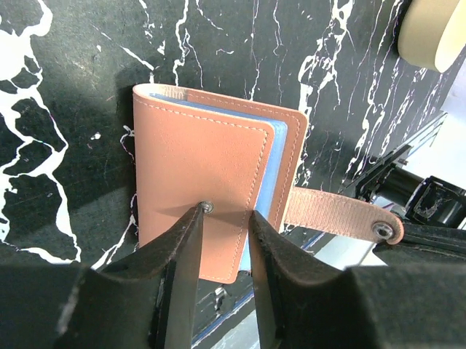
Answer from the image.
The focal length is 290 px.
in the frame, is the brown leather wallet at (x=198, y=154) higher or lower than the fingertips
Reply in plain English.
The brown leather wallet at (x=198, y=154) is higher in the frame.
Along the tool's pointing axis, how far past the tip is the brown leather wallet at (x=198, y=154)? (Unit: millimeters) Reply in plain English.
To be level with the brown leather wallet at (x=198, y=154), the gripper must still advance 9 millimeters.
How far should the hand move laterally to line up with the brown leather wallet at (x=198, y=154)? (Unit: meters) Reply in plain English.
Seen from the wrist camera, the brown leather wallet at (x=198, y=154) is offset from the fingertips by 0.011 meters to the left.
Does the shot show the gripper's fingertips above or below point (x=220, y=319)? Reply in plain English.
In the shot, the gripper's fingertips are above point (x=220, y=319).
